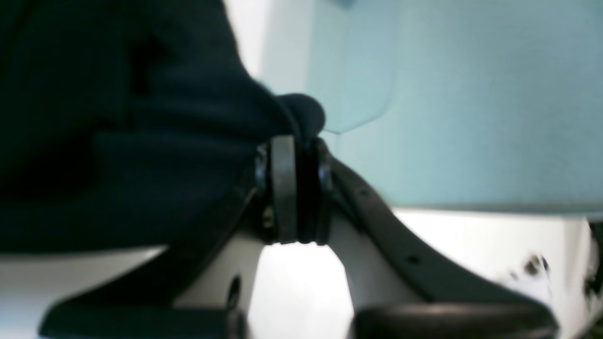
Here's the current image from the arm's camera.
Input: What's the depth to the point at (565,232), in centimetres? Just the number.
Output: 68.5
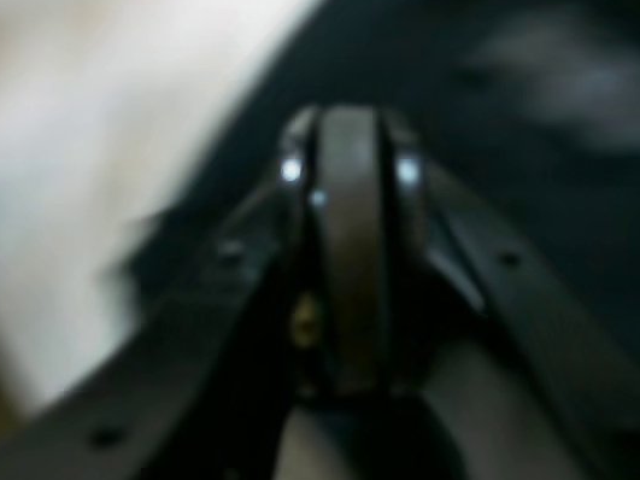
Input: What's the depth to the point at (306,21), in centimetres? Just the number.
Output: 21.3
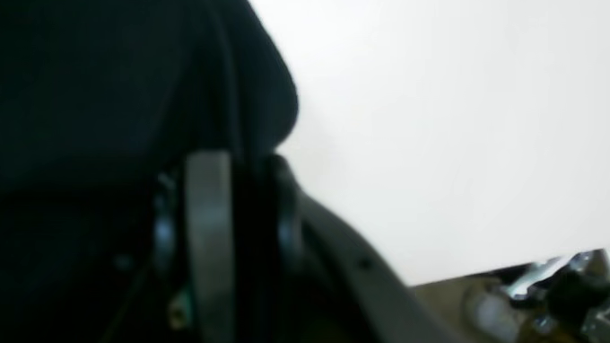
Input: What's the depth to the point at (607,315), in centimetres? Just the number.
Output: 39.0
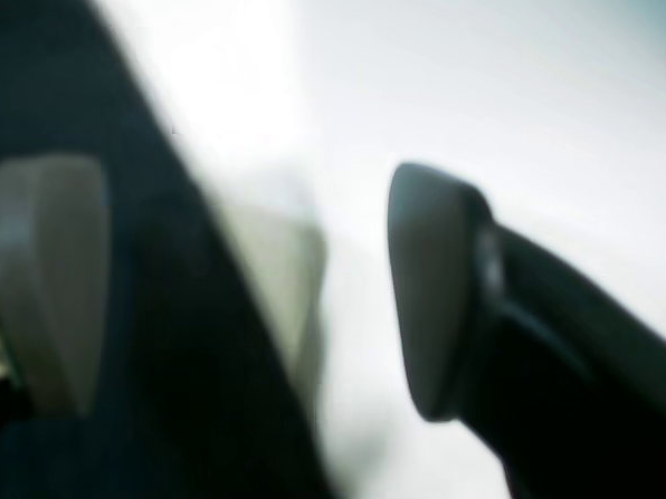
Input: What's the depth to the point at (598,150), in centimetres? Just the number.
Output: 16.0
